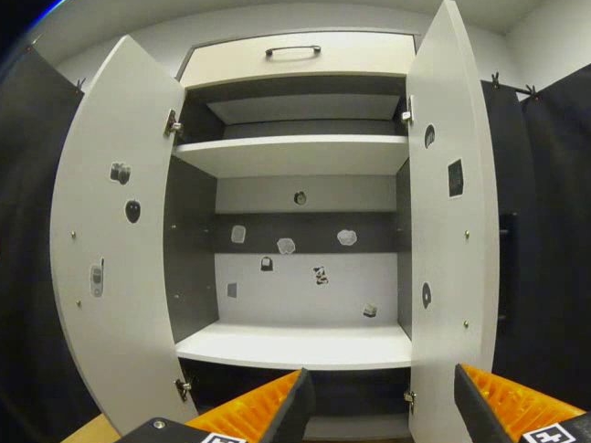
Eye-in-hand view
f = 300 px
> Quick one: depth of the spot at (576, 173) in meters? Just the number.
0.614
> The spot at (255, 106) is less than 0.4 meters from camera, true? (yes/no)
No.
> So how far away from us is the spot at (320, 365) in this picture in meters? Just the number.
0.456
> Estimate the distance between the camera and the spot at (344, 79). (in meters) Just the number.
0.495
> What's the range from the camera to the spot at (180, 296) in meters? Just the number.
0.569
